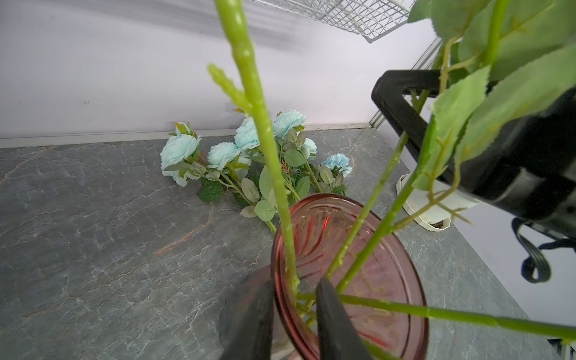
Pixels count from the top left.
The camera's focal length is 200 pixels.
(1) Depth to the blue carnation at <247, 140>, please. [centimetres] Digits only.
Solution: 35.9
(2) left or right of the jaws: the blue carnation at <247, 140>
Solution: left
(3) What's the straight-line gap from fingertip to the frilled pale-blue carnation at <337, 160>? [centimetres] Digits only.
Solution: 35.0
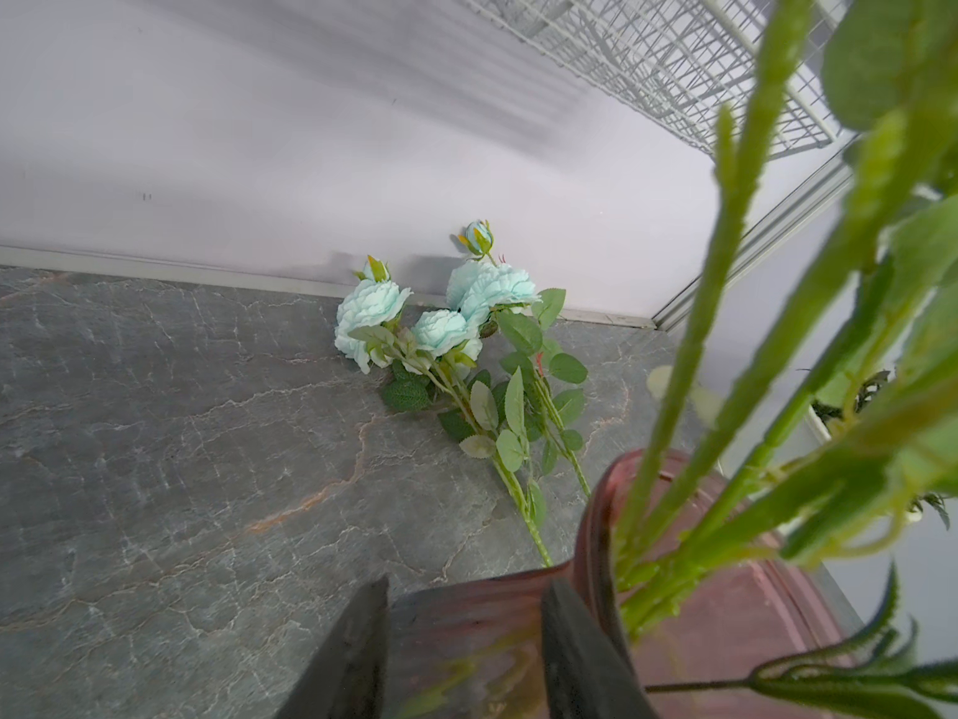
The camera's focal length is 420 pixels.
(4) Depth to the frilled pale-blue carnation at <502, 283>, please. [centimetres] Digits only.
Solution: 39.3
(5) left or right of the jaws: the frilled pale-blue carnation at <502, 283>
Solution: right
